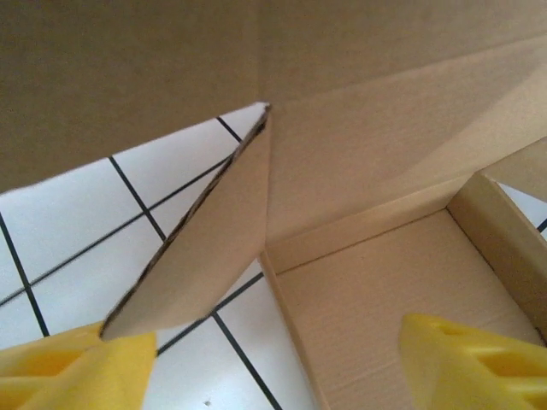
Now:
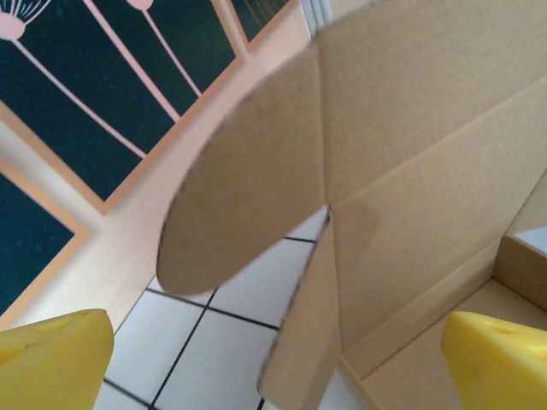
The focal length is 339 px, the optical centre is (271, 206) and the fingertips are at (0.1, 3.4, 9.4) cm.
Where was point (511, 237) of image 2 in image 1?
[484, 176]
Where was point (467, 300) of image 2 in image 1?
[413, 223]
